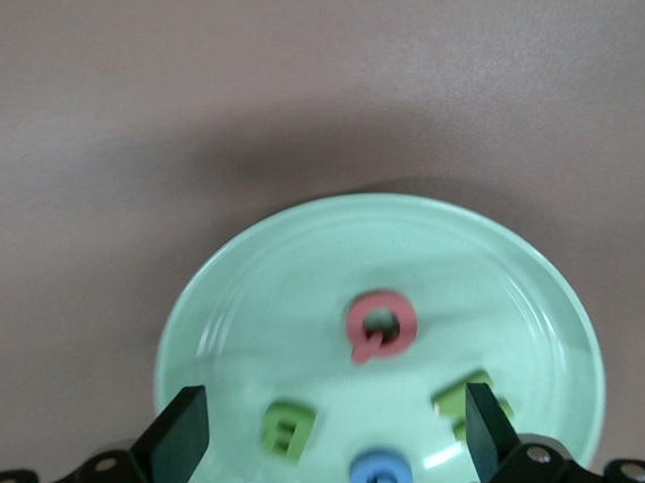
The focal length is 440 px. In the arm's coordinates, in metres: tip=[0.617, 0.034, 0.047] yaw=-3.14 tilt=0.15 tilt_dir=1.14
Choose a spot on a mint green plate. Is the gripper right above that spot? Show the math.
Mint green plate: at (228, 298)
Where the gripper would land: (347, 335)
Gap right in the picture ≈ -0.055 m
Gap up in the picture ≈ 0.019 m
Picture right, in the arm's axes = (cos(yaw), sin(yaw)) = (cos(-3.14), sin(-3.14)) = (-1.000, -0.002)
Picture up, in the arm's axes = (-sin(yaw), cos(yaw)) = (0.002, -1.000)
Move = gap right × picture right + gap up × picture up = -0.055 × (-1.000, -0.002) + 0.019 × (0.002, -1.000) = (0.055, -0.019) m
New position = tip + move = (0.617, 0.034) + (0.055, -0.019) = (0.672, 0.015) m
Distance to move = √(0.055² + (-0.019)²) = 0.058 m
Lined up (within 0.02 m)? 0.058 ≥ 0.02, so no
